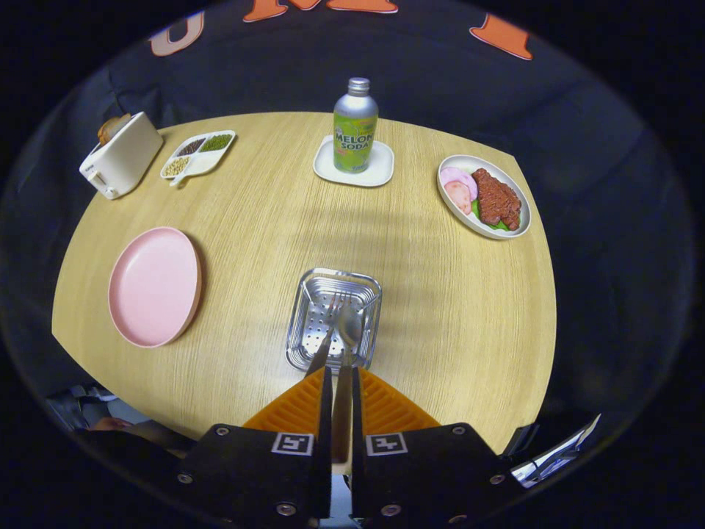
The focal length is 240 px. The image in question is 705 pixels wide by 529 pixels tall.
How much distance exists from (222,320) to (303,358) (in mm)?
129

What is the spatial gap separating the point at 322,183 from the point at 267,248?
155mm

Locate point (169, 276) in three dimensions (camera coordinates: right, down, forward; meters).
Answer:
(-0.281, 0.018, 0.293)

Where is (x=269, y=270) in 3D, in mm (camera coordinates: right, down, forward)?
(-114, 8, 315)

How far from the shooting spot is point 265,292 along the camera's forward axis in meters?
0.30

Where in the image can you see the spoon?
(346,345)

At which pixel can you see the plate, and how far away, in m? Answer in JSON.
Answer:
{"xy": [155, 286], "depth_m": 0.286}

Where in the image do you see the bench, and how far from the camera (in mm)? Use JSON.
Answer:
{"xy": [455, 308], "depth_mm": 310}

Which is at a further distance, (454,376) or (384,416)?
(454,376)

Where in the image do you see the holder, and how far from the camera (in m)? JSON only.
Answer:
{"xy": [314, 319], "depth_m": 0.276}

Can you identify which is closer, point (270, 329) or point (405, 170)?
point (270, 329)

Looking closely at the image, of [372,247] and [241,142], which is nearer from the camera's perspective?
[372,247]

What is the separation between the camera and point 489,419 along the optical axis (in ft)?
0.80

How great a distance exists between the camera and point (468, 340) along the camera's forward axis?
0.29 metres

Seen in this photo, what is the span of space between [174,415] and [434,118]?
909 mm

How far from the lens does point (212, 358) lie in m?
0.26

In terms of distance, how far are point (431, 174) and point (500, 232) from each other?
0.17 meters

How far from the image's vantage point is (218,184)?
14.44 inches

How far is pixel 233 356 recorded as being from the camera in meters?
0.27

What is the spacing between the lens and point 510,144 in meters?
0.49

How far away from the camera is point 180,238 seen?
301 millimetres
